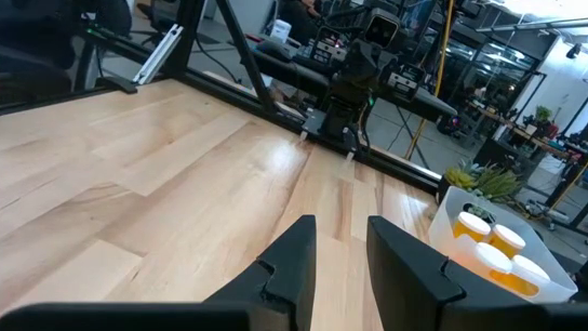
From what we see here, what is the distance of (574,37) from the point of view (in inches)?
168.81

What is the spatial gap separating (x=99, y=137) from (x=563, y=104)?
5.498 metres

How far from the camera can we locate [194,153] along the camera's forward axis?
493 mm

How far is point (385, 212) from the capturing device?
0.559 m

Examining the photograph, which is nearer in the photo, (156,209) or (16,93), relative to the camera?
(156,209)

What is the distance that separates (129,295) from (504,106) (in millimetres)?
5453

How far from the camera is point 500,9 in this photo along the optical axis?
459.0 cm

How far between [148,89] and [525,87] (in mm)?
5309

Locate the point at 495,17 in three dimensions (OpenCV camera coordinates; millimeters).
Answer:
(2780, -2034, 4636)

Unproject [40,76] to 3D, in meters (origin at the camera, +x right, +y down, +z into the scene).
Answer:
(-0.354, -0.125, 0.504)

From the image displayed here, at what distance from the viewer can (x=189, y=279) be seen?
294 millimetres

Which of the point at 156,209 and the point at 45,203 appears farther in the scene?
the point at 156,209

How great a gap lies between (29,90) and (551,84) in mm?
5592

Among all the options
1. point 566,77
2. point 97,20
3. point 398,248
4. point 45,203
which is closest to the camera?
point 398,248

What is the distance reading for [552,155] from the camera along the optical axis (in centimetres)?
403.3

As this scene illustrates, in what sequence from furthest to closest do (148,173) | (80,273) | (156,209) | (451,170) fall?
1. (451,170)
2. (148,173)
3. (156,209)
4. (80,273)

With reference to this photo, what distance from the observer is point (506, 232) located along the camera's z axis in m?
0.487

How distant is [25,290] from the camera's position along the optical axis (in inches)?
9.22

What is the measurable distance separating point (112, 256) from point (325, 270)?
0.666 ft

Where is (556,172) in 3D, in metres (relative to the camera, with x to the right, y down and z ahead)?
(3.143, 0.084, 3.980)

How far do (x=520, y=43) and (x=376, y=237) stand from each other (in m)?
5.697

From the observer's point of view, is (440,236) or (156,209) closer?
(156,209)

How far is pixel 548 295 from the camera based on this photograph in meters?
0.378
